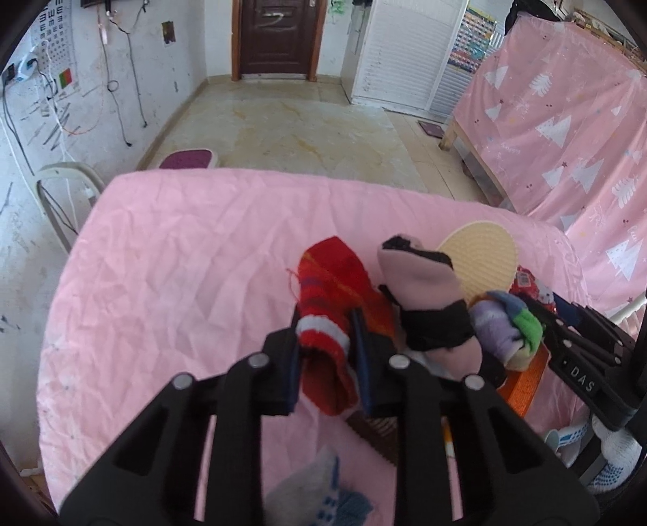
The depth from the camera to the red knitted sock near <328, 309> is 10.3 centimetres.
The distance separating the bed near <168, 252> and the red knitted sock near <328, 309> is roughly 11.8 centimetres.
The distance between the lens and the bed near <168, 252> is 14.6 centimetres.
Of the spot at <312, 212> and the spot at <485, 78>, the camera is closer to the spot at <312, 212>.
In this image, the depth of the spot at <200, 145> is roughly 137.2 centimetres.
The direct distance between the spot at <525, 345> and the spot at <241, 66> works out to 290.7 centimetres.
